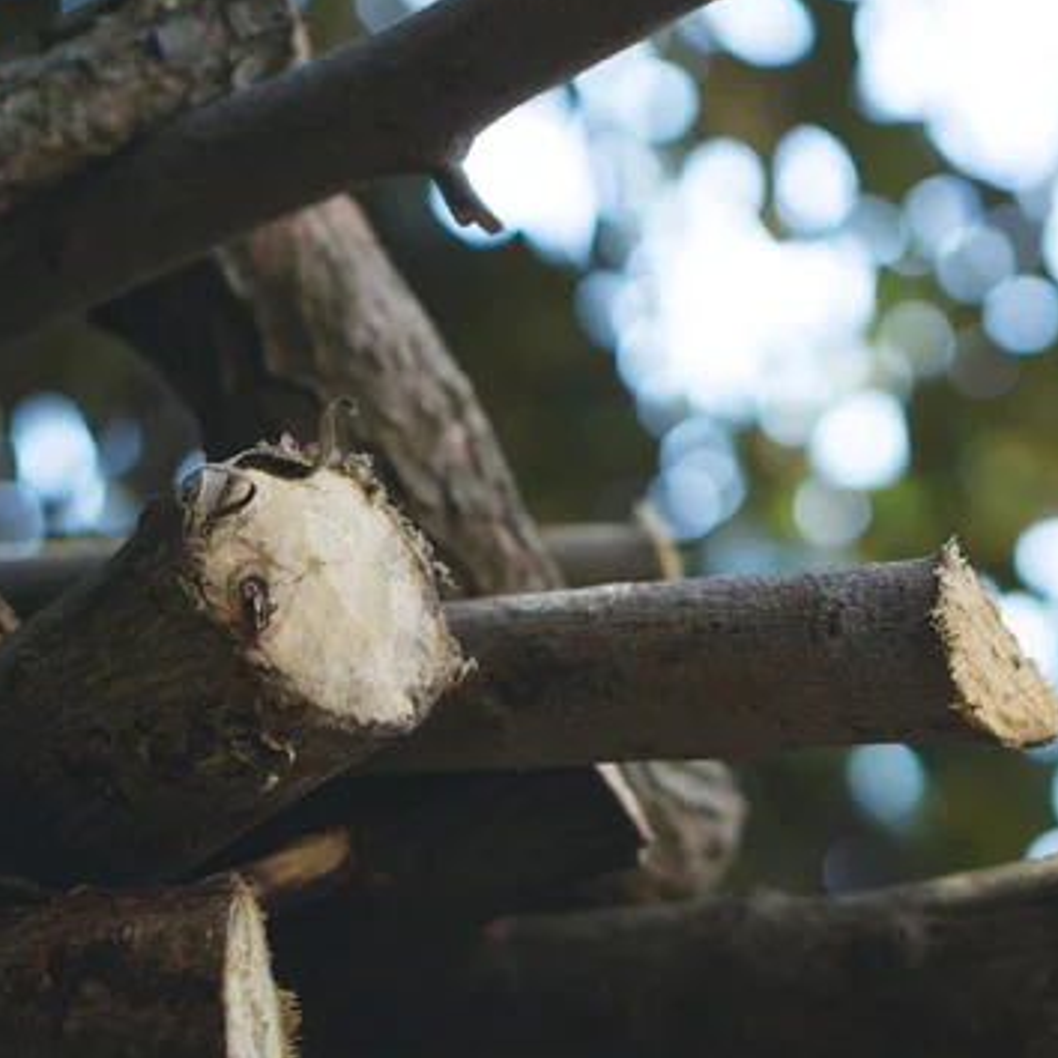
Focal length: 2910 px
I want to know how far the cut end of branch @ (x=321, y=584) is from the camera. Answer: approximately 922 millimetres
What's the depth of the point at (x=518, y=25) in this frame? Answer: approximately 1060 millimetres
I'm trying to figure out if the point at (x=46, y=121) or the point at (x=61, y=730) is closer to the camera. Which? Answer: the point at (x=61, y=730)
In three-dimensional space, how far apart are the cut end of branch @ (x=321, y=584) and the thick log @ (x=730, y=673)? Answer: approximately 173 millimetres
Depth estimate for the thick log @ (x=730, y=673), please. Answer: approximately 1029 millimetres
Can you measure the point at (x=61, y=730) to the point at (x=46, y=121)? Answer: approximately 308 millimetres
